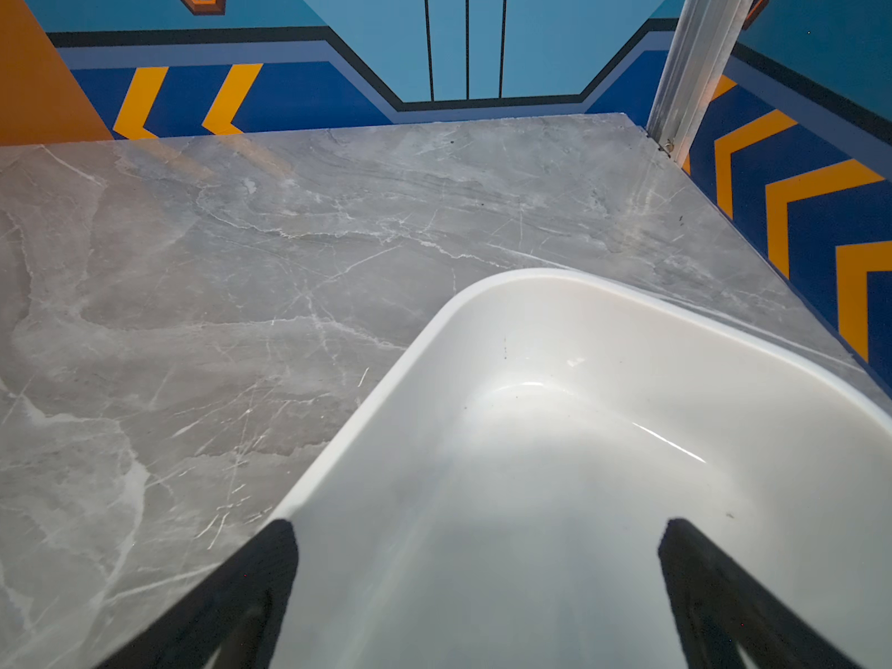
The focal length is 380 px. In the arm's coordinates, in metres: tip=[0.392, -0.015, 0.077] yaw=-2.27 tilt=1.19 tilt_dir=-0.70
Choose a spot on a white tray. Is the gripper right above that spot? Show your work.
White tray: at (576, 414)
Going straight down, the gripper lands at: (471, 585)
Gap right in the image ≈ 0.052 m
Gap up in the image ≈ 0.067 m
Image right, in the arm's axes = (cos(yaw), sin(yaw)) = (cos(-2.27), sin(-2.27)) = (-0.644, -0.765)
Image up, in the arm's axes = (-sin(yaw), cos(yaw)) = (0.765, -0.644)
Move = gap right × image right + gap up × image up = 0.052 × (-0.644, -0.765) + 0.067 × (0.765, -0.644) = (0.018, -0.083) m
Target = tip + move = (0.392, -0.015) + (0.018, -0.083) = (0.410, -0.098) m
Length of the move = √(0.018² + (-0.083)²) = 0.085 m
Lined up (within 0.02 m)? 0.085 ≥ 0.02, so no
